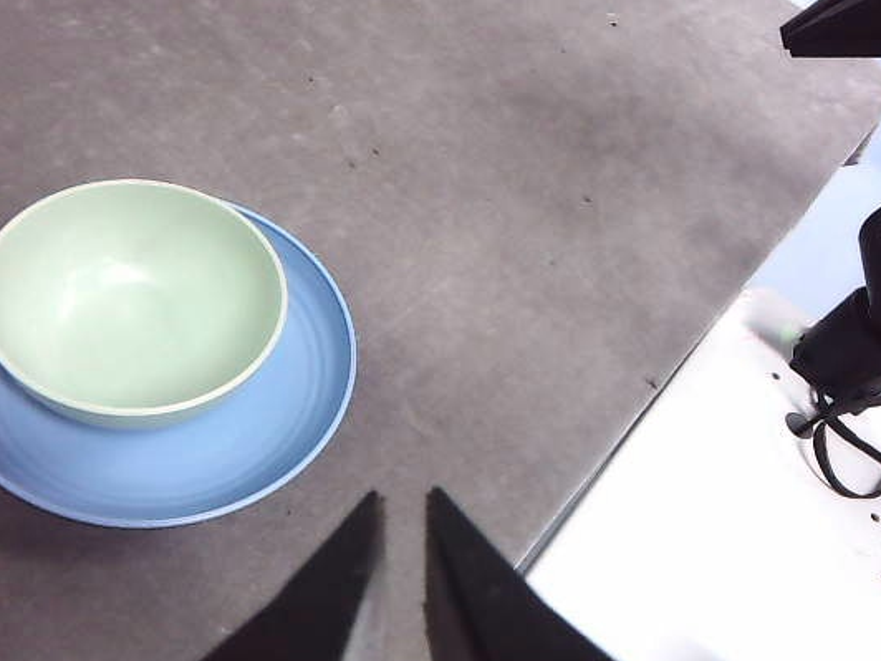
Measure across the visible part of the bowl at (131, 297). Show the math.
Real span ≈ 13.6 cm
Edges: (34, 394), (226, 202)
Apparent span = √((226 - 34)² + (394 - 202)²) = 272 px
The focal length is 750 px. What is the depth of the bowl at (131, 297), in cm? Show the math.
Distance from the camera = focal length · real span / apparent span = 750 · 13.6 / 272 = 37.5 cm
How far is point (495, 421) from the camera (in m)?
0.436
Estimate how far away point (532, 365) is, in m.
0.467
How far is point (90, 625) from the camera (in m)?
0.323
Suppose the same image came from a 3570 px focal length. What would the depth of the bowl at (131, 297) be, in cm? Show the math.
Distance from the camera = focal length · real span / apparent span = 3570 · 13.6 / 272 = 178.5 cm
